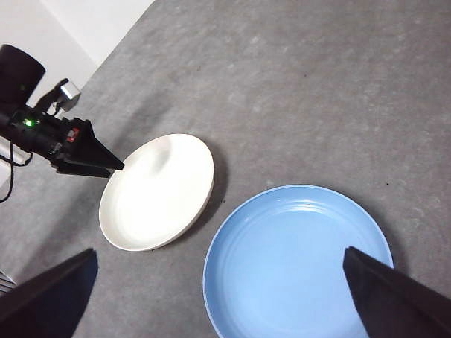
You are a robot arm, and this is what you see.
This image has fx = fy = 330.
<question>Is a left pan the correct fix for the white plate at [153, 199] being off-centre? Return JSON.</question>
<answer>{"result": "yes"}</answer>
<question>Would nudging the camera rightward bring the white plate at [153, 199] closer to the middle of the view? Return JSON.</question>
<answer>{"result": "no"}</answer>
